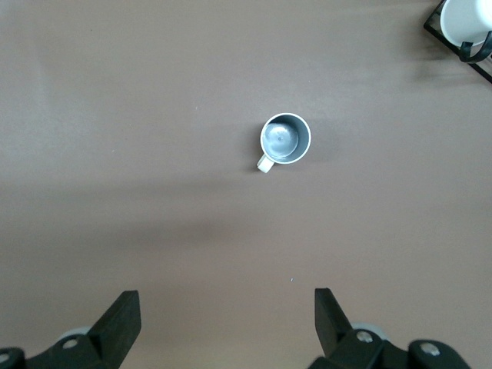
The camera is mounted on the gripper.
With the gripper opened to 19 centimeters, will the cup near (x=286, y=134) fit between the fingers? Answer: yes
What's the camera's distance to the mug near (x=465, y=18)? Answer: Somewhere near 0.474 meters.
